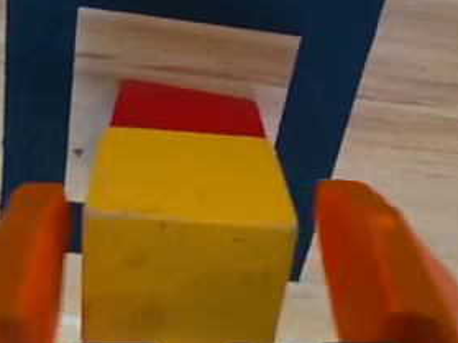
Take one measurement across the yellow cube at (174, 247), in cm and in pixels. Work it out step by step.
True span ≈ 3.8 cm
Edge pixels: (84, 241), (292, 256)
Apparent span = √((292 − 84)² + (256 − 241)²) = 209 px
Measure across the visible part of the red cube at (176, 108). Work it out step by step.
True span ≈ 4.1 cm
Edge pixels: (116, 102), (259, 117)
Apparent span = √((259 − 116)² + (117 − 102)²) = 144 px
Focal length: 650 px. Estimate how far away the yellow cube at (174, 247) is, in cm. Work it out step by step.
Depth = focal length × true span ÷ apparent span = 650 × 3.8 ÷ 209 = 11.8 cm
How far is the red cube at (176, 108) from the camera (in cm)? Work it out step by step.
Depth = focal length × true span ÷ apparent span = 650 × 4.1 ÷ 144 = 18.5 cm
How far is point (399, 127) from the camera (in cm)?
19.1
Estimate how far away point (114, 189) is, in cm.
12.0
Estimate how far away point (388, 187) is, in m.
0.20
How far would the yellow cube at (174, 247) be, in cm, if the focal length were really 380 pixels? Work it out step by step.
Depth = focal length × true span ÷ apparent span = 380 × 3.8 ÷ 209 = 6.9 cm
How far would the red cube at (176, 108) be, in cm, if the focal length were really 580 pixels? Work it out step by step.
Depth = focal length × true span ÷ apparent span = 580 × 4.1 ÷ 144 = 16.5 cm
